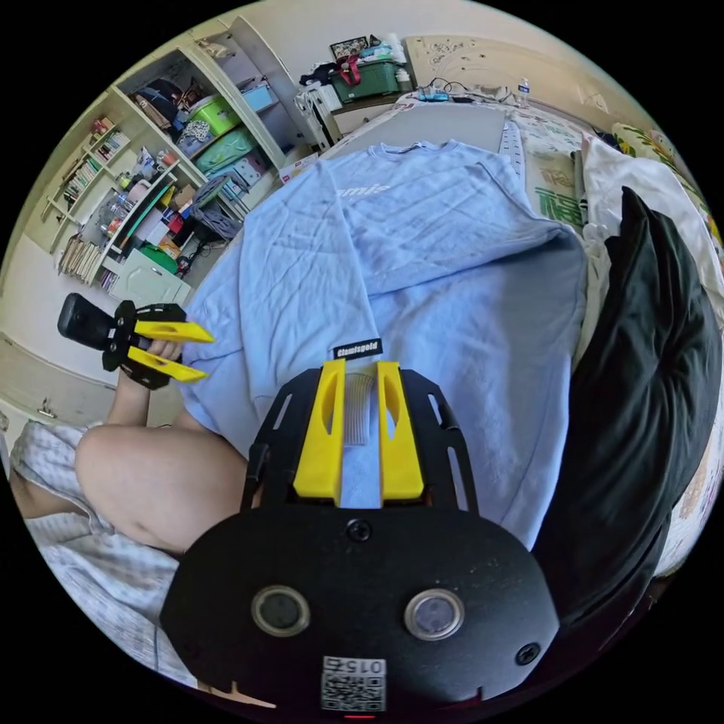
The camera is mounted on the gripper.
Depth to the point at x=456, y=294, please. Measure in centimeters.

about 22.3 centimeters

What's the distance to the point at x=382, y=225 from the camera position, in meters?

about 0.299 meters

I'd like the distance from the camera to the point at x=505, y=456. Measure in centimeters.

about 15.5 centimeters

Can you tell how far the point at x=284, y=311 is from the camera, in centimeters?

about 29.1 centimeters

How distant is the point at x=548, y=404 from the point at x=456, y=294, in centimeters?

about 15.1 centimeters

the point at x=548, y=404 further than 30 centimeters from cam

no

